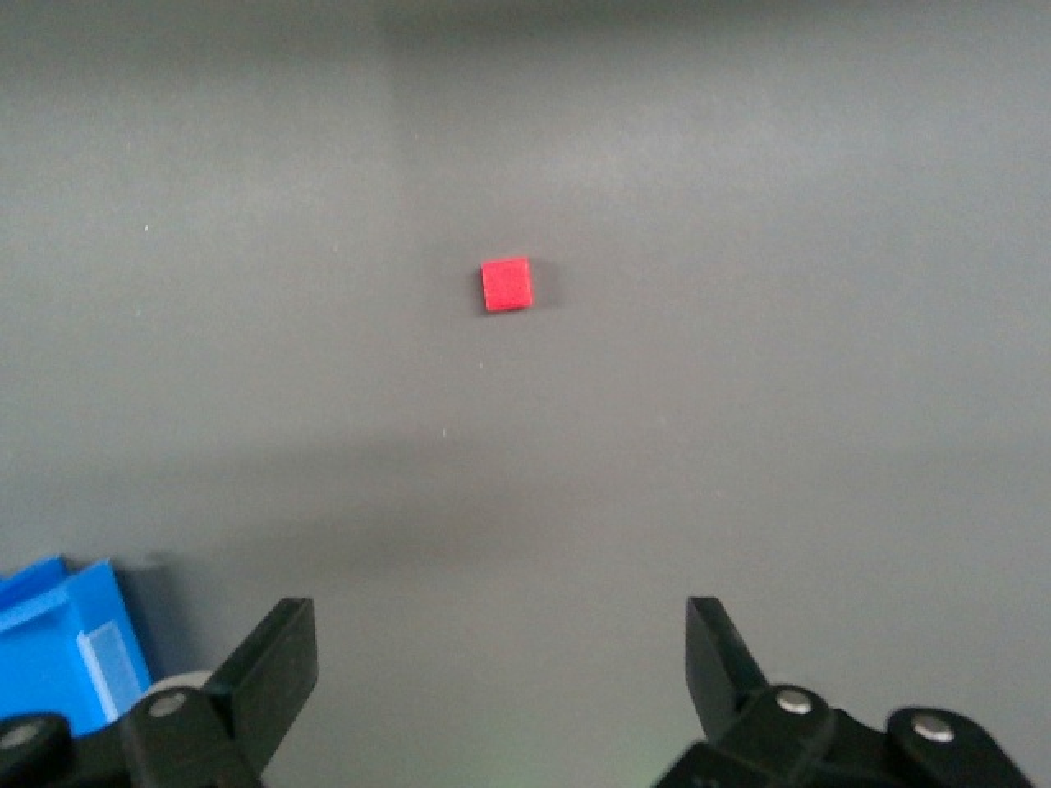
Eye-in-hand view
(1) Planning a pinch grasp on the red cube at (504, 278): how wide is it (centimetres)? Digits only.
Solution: 3.8
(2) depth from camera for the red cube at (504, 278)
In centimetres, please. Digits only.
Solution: 50.5
